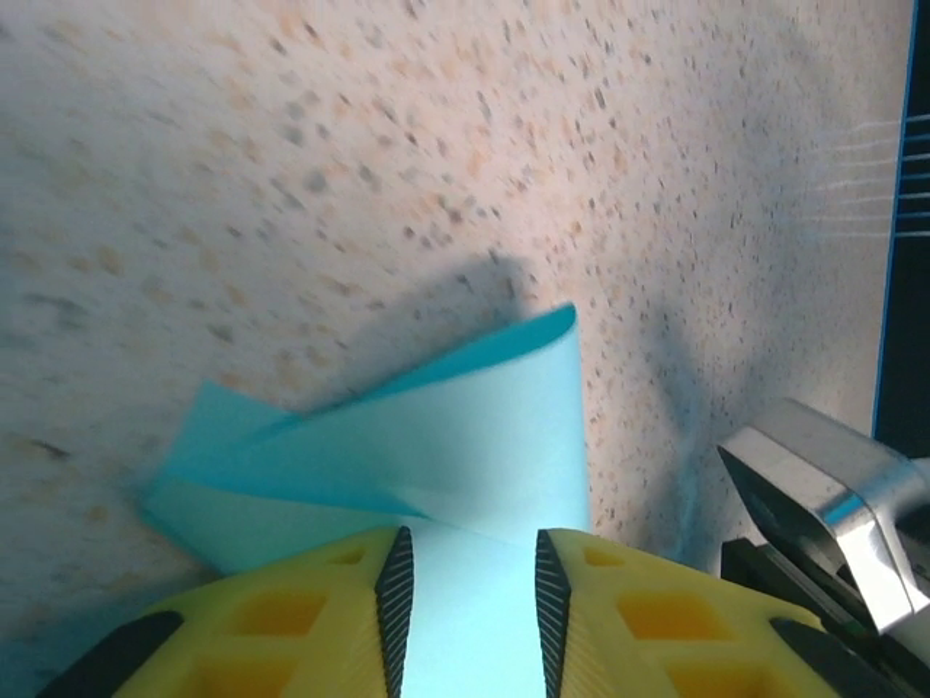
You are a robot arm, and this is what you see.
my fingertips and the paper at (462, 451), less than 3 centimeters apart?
yes
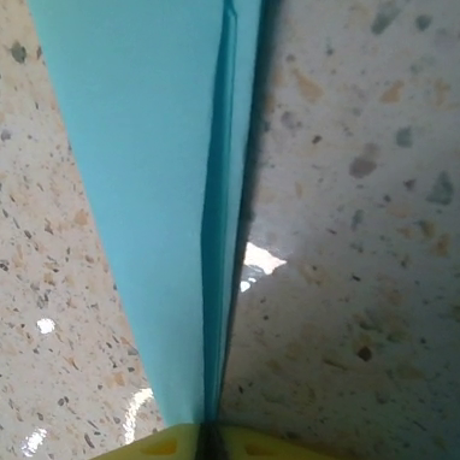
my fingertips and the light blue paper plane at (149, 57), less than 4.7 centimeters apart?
no
